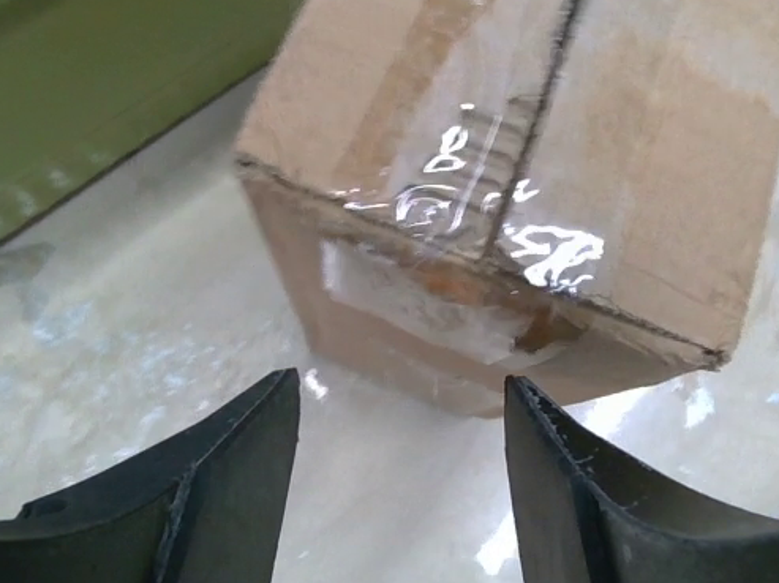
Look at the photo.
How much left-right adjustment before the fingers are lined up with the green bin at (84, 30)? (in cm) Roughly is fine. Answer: Best guess: 11 cm to the left.
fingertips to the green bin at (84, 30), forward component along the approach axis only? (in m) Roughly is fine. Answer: 0.13 m along the approach axis.
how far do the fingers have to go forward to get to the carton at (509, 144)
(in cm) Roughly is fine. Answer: About 2 cm along the axis.
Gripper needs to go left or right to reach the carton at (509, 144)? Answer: It's right for the carton at (509, 144).
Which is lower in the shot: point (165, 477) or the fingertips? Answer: Point (165, 477) is lower in the shot.
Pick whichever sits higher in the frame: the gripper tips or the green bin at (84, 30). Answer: The green bin at (84, 30) is higher in the frame.
